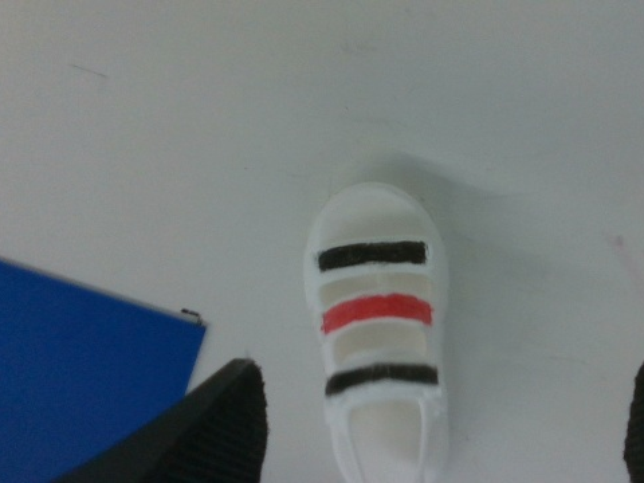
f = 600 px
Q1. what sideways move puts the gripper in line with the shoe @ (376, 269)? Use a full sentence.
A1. Compared with the fingertips, the shoe @ (376, 269) sits off to the side by 20 millimetres to the left.

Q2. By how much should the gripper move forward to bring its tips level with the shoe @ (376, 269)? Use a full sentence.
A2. The approach depth from the fingertips to the shoe @ (376, 269) is about 100 millimetres.

